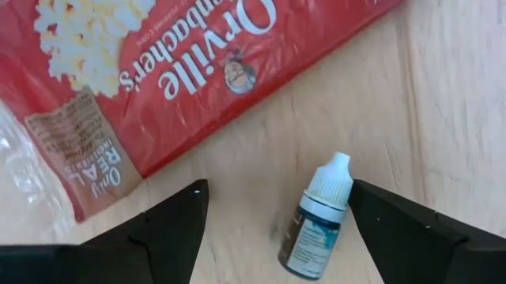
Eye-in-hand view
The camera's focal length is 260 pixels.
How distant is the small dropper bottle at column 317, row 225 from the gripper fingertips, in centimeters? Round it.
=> 2 centimeters
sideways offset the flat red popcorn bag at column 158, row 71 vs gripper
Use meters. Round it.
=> left 0.04 meters
